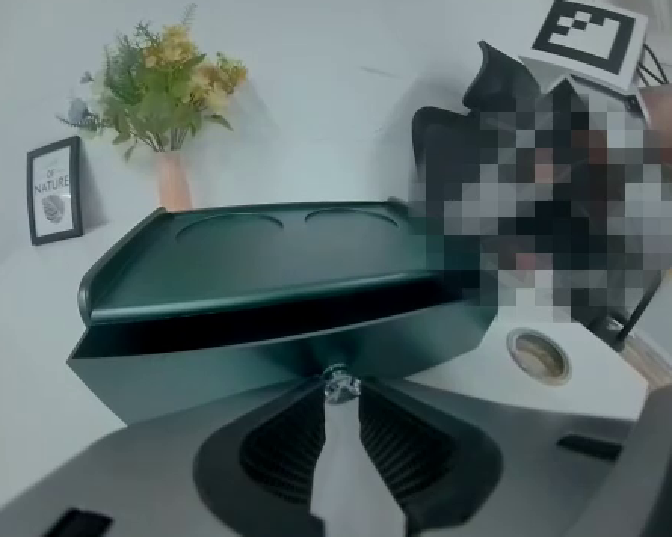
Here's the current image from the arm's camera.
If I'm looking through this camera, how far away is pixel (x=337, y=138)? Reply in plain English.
The camera is 46.3cm from pixel (x=337, y=138).
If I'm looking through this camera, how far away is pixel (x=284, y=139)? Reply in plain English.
The camera is 43.0cm from pixel (x=284, y=139).
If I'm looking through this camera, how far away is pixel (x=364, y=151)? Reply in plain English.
The camera is 49.8cm from pixel (x=364, y=151).
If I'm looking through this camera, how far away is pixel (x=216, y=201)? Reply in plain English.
The camera is 44.2cm from pixel (x=216, y=201).
